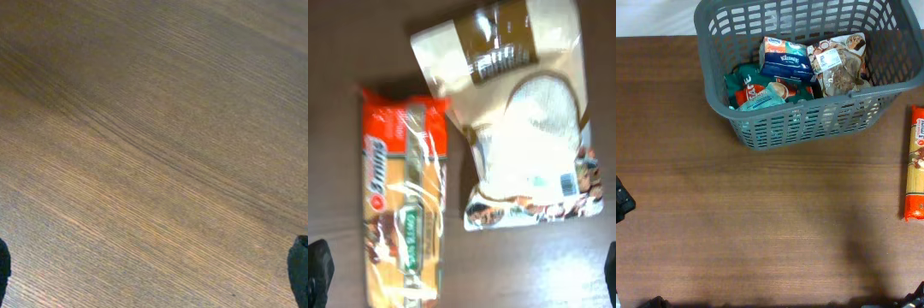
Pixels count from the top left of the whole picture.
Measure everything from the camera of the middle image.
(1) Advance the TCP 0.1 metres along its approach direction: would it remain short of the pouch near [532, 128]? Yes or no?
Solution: yes
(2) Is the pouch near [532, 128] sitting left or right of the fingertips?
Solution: Right.
